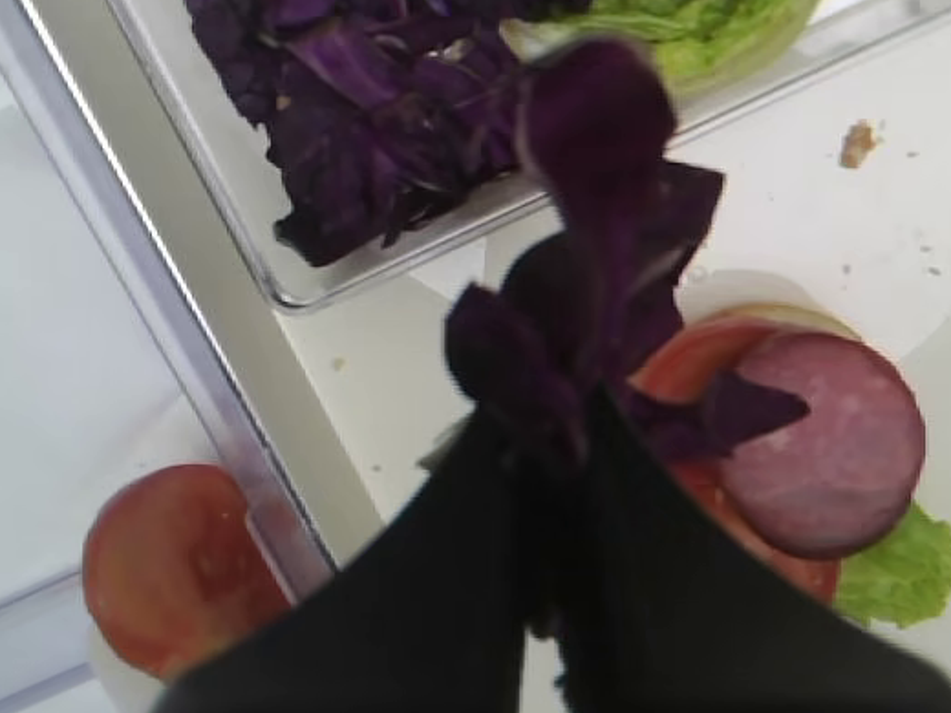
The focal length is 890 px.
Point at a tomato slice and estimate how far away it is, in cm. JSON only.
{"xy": [180, 582], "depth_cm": 22.8}
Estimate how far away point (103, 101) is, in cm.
23.5
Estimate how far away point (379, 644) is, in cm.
6.1
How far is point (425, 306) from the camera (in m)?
0.26
